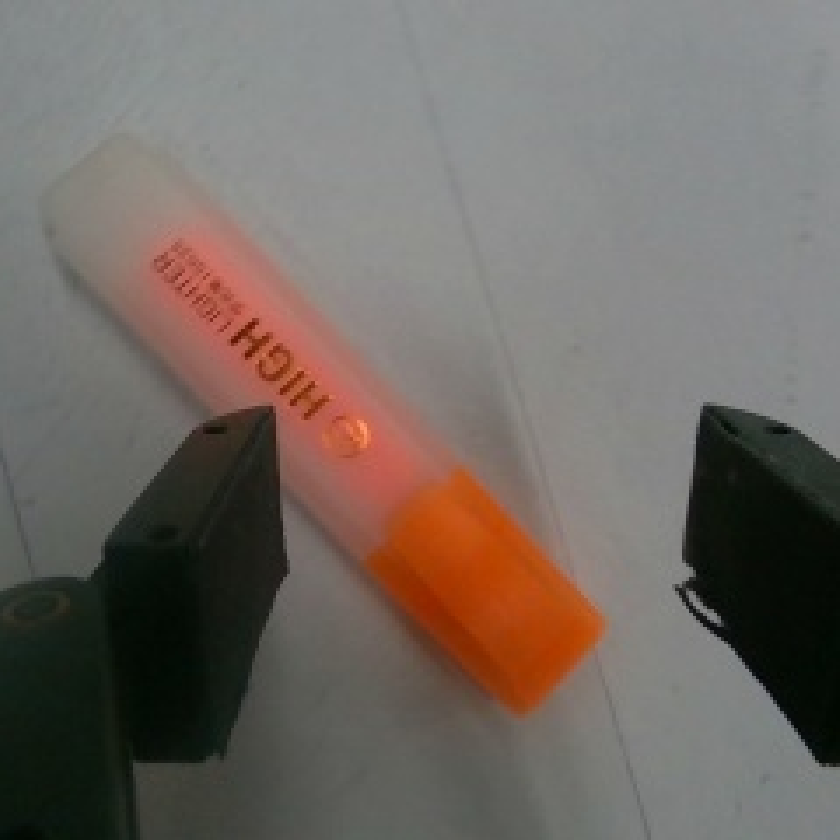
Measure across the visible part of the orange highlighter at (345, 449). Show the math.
Actual size ≈ 12.6 cm
Endpoints: (76, 165), (559, 676)
Size in pixels = sqrt((559 - 76)^2 + (676 - 165)^2) = 703 px
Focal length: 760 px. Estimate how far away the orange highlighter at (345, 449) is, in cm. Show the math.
Depth = focal length * actual size / size in pixels = 760 * 12.6 / 703 = 13.6 cm
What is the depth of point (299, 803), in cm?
14.0
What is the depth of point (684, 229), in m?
0.157
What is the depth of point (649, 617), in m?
0.152
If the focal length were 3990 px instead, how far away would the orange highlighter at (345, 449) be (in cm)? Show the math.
Depth = focal length * actual size / size in pixels = 3990 * 12.6 / 703 = 71.5 cm
